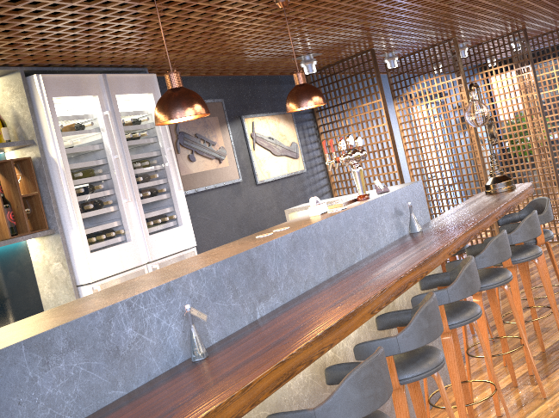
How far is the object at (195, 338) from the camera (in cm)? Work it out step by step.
Edge pixels: (189, 304), (198, 362)
Actual size: about 21.8 cm
Apparent size = sqrt((198 - 189)^2 + (362 - 304)^2) = 59 px
Focal length: about 760 px
Distance = focal length * actual size / apparent size = 760 * 21.8 / 59 = 280.8 cm
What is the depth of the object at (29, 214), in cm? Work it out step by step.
Edge pixels: (27, 197), (33, 231)
Actual size: about 22.1 cm
Apparent size = sqrt((33 - 27)^2 + (231 - 197)^2) = 35 px
Distance = focal length * actual size / apparent size = 760 * 22.1 / 35 = 479.9 cm
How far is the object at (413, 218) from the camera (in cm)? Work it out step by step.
Edge pixels: (410, 202), (411, 233)
Actual size: about 21.1 cm
Apparent size = sqrt((411 - 410)^2 + (233 - 202)^2) = 31 px
Distance = focal length * actual size / apparent size = 760 * 21.1 / 31 = 517.3 cm
